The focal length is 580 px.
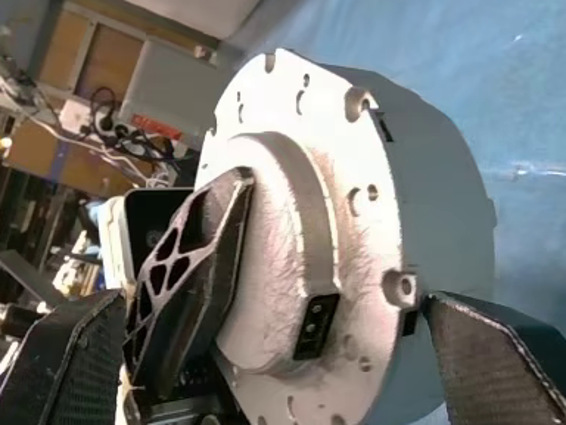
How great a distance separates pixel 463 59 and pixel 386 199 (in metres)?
0.233

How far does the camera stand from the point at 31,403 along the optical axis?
6.3 centimetres

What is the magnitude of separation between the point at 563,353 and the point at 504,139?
7.63 inches

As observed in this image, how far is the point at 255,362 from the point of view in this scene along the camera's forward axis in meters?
0.120

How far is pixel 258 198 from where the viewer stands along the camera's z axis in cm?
11.9

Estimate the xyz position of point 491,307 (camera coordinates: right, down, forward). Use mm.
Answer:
(31, 14, 90)

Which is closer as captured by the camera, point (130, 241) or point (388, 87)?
point (388, 87)

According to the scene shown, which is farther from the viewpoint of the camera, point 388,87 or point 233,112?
point 233,112

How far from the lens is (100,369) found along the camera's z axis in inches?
3.19

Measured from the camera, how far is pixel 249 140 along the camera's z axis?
4.87 inches

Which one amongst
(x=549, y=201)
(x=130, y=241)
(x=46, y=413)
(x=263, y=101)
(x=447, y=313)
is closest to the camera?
(x=46, y=413)

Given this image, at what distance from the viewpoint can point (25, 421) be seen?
61 mm

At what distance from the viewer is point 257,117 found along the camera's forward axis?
13.8cm

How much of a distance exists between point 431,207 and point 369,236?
0.011m

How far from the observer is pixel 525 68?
261mm

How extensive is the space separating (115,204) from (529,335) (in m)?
0.146

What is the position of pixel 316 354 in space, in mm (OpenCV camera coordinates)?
(6, 28, 113)

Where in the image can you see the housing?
(333, 238)
